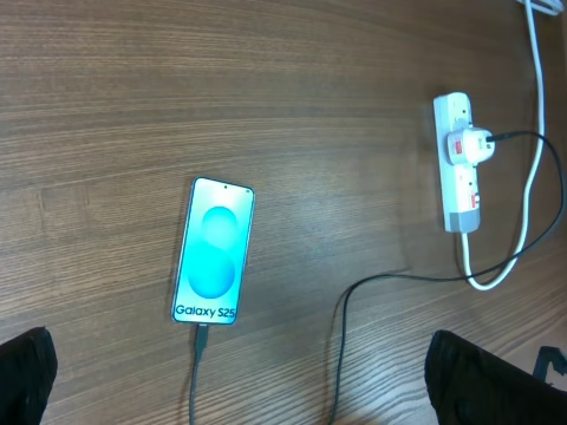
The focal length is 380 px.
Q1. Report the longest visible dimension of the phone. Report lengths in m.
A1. 0.144 meters

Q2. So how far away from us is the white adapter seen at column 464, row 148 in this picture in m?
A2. 0.517 meters

